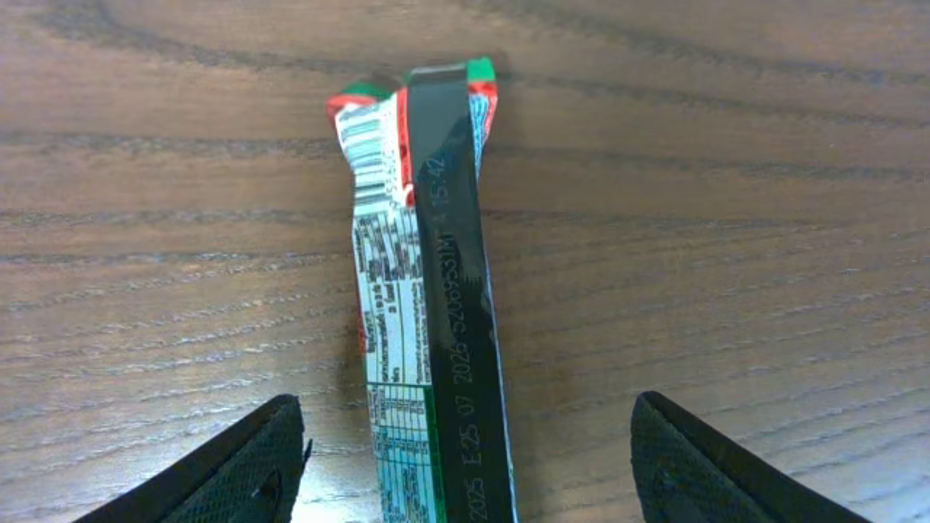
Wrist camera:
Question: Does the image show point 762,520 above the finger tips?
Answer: No.

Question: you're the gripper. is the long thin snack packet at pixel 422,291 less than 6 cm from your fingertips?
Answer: Yes.

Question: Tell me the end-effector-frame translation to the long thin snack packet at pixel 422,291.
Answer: Left by 0.7 cm / up by 2.9 cm / forward by 0.7 cm.

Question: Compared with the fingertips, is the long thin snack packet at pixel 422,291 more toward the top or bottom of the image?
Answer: Top.

